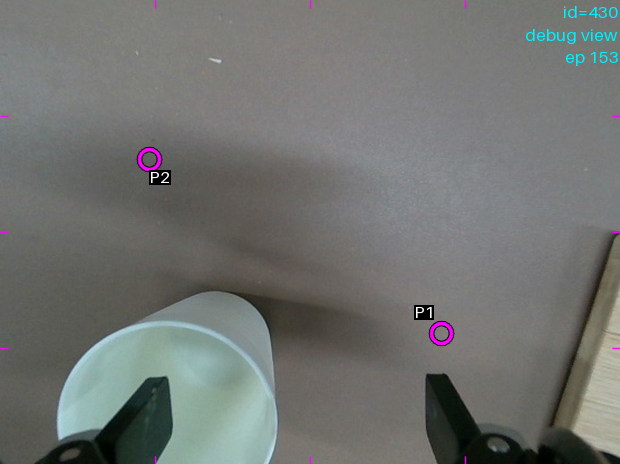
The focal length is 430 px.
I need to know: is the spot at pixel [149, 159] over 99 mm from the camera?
Yes
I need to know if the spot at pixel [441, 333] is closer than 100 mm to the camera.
No
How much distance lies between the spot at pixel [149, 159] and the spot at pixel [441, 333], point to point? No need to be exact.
It's about 176 mm.
